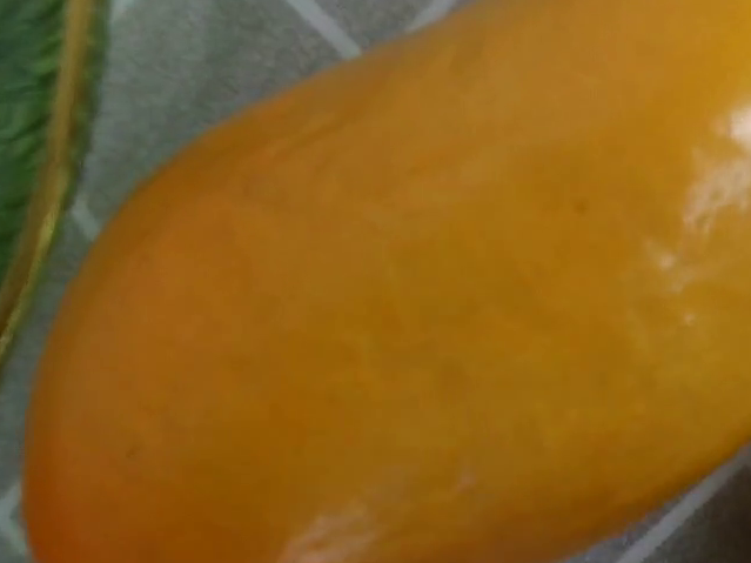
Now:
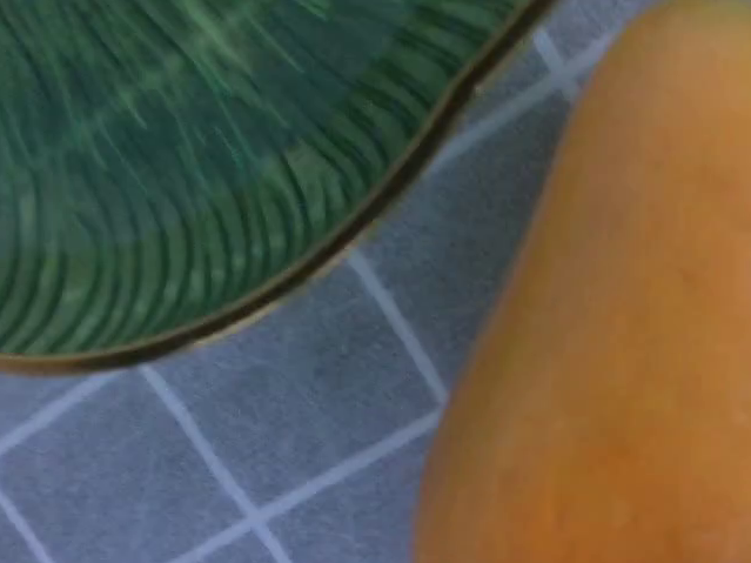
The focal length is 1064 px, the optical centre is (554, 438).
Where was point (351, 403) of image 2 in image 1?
out of view
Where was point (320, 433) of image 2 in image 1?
out of view
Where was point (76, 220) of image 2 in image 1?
out of view
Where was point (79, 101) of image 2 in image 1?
out of view
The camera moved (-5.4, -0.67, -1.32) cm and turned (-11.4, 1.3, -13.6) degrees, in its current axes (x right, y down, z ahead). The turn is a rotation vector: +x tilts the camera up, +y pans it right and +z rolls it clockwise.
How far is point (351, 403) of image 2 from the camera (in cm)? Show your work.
Match in image 1: out of view, so can't triangulate
Depth ≈ 19.8 cm
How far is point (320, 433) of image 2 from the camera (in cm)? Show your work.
Match in image 1: out of view, so can't triangulate
Depth ≈ 20.1 cm
